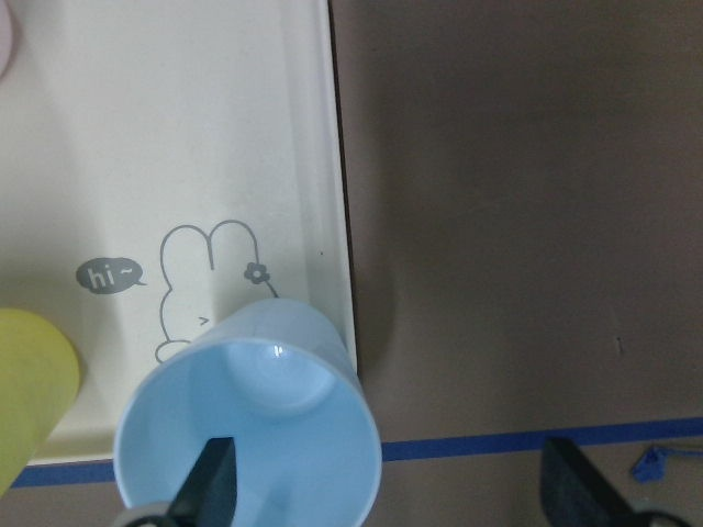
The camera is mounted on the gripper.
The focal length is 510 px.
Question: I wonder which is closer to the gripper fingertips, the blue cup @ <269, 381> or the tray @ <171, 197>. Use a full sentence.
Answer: Between the tray and the blue cup @ <269, 381>, the end-of-arm tool is nearest to the blue cup.

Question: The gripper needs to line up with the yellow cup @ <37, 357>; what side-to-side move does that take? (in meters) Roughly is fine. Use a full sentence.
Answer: The lateral shift required before the jaws line up with the yellow cup @ <37, 357> is 0.13 metres left.

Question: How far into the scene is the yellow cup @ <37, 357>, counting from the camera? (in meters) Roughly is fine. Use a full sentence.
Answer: The yellow cup @ <37, 357> appears at a camera distance of 0.20 metres.

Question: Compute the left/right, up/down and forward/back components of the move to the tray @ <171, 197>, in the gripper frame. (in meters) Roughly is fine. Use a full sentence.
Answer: The hand-frame displacement from the fingertips to the tray @ <171, 197> is 0.09 metres left, 0.08 metres up and 0.06 metres forward.

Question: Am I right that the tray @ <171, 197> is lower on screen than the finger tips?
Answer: No.

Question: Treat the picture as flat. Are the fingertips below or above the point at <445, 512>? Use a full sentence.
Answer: The fingertips appear above the point at <445, 512> in the picture.

